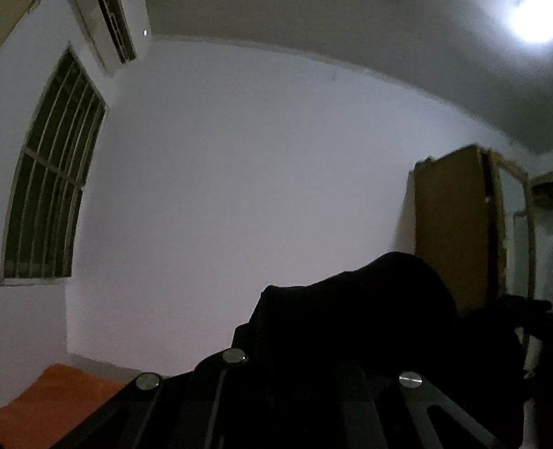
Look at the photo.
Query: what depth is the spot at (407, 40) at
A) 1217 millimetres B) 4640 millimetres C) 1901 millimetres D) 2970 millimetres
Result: A) 1217 millimetres
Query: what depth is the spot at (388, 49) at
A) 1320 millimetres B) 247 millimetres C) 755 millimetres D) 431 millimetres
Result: A) 1320 millimetres
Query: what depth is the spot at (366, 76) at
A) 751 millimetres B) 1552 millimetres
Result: B) 1552 millimetres
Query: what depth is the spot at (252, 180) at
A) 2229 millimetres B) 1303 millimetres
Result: B) 1303 millimetres
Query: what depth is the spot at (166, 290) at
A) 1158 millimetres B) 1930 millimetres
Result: A) 1158 millimetres
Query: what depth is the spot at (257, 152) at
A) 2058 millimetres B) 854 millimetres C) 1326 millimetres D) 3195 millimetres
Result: C) 1326 millimetres
